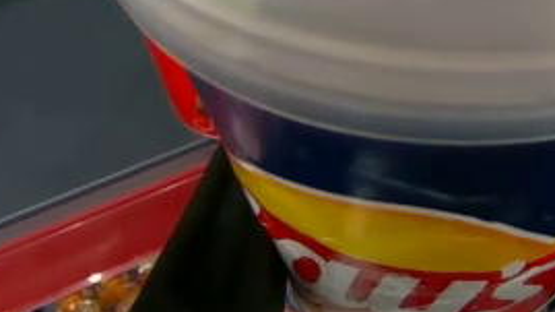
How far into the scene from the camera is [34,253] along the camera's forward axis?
327mm

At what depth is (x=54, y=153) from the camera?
1.129 ft

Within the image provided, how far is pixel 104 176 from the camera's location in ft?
1.089

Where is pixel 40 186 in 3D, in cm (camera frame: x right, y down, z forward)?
(-11.1, 1.4, 33.5)

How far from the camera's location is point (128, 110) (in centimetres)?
35.1

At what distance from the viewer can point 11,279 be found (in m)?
0.331

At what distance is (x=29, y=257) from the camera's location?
32.7cm

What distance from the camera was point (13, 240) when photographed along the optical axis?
32.3 cm

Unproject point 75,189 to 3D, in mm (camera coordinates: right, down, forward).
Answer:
(-94, 15, 331)

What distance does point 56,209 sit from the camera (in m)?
0.327

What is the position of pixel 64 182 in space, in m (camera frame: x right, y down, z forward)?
(-0.099, 0.012, 0.334)

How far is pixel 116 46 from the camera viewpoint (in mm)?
376
